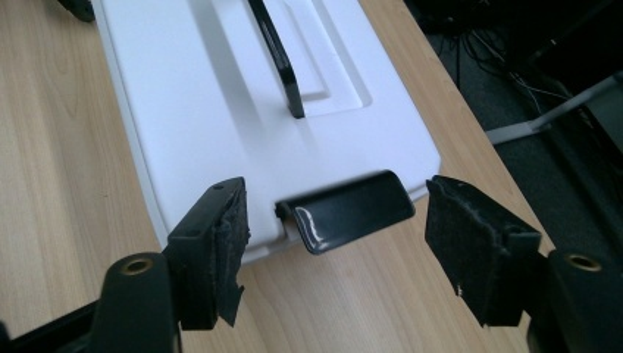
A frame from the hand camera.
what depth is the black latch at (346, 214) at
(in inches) About 6.2 inches
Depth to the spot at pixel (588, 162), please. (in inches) About 59.2 inches
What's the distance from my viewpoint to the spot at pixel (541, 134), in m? About 1.470 metres
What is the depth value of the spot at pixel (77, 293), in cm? About 24.0 centimetres
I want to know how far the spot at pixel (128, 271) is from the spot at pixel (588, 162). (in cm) About 198.2 centimetres
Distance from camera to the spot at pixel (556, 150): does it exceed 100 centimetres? Yes
